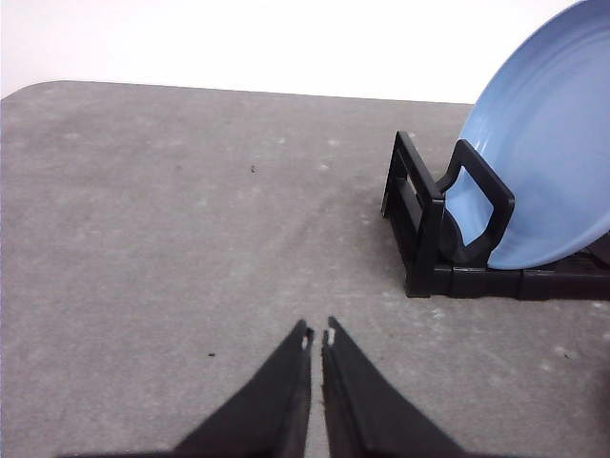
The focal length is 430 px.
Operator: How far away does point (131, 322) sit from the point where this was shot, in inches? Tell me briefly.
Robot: Along the camera's viewing axis, point (131, 322) is 10.7 inches out.
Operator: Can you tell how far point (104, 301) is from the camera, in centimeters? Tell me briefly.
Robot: Point (104, 301) has a depth from the camera of 28.6 centimeters.
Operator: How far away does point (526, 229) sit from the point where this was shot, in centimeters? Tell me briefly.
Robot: Point (526, 229) sits 31.9 centimeters from the camera.
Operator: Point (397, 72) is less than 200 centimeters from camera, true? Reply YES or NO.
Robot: YES
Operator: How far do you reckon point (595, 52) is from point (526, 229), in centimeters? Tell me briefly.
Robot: The segment joining point (595, 52) and point (526, 229) has a length of 13.6 centimeters.
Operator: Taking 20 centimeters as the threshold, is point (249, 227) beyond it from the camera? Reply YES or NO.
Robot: YES
